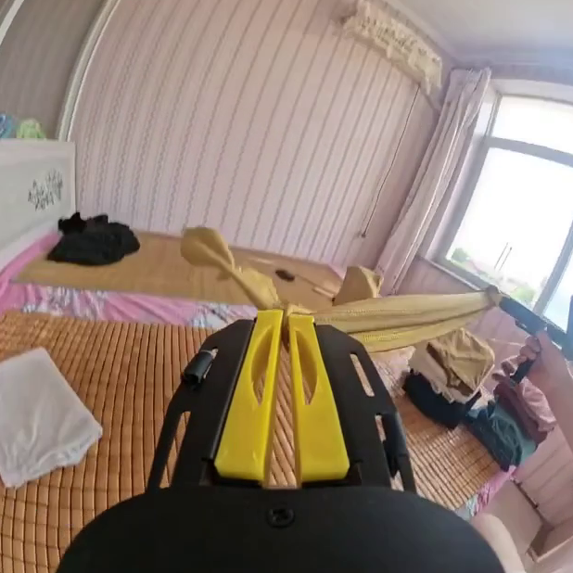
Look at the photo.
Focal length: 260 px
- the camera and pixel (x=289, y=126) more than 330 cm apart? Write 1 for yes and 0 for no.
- 0
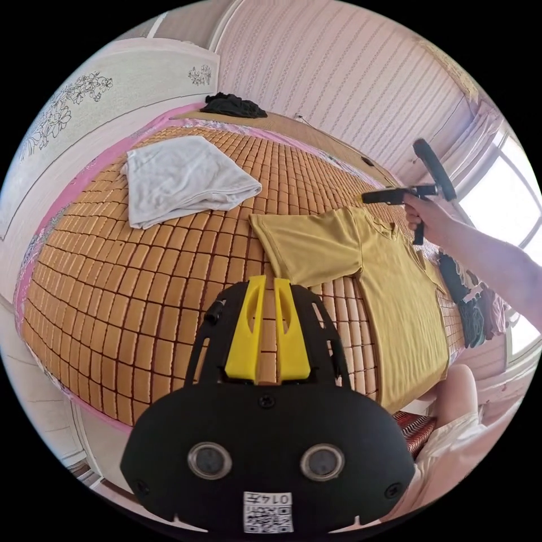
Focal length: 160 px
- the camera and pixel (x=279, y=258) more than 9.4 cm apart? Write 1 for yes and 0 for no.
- 1
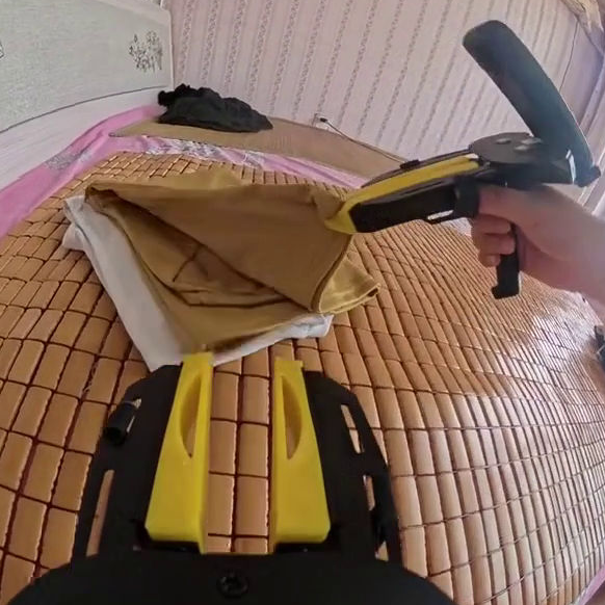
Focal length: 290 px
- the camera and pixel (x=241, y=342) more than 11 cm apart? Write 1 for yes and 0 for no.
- 1
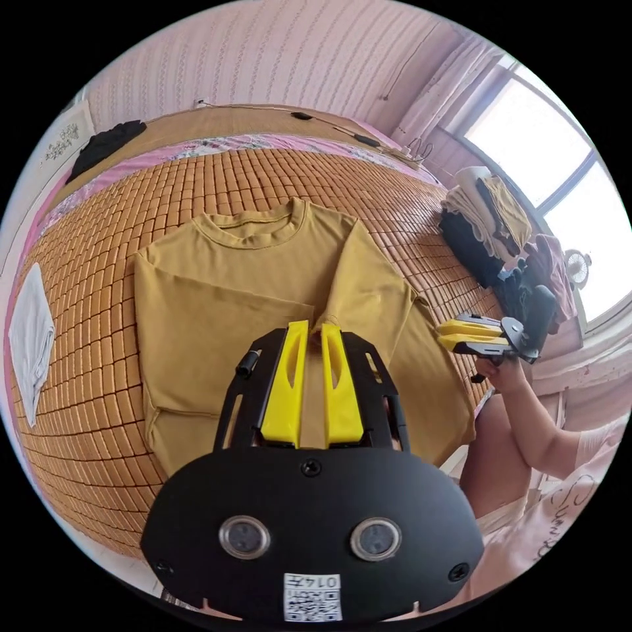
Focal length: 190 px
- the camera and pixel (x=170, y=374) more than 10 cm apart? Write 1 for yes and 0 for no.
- 1
